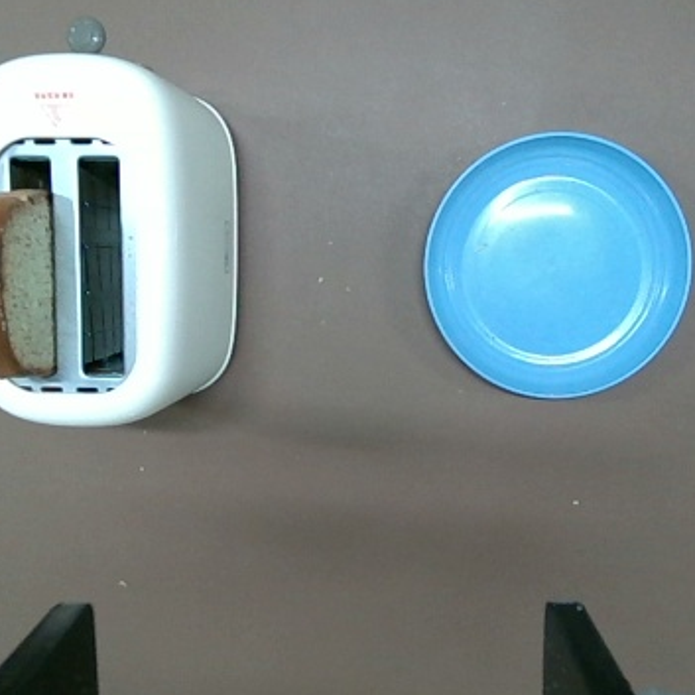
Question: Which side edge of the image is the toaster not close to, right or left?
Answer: right

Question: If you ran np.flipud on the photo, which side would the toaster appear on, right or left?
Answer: left

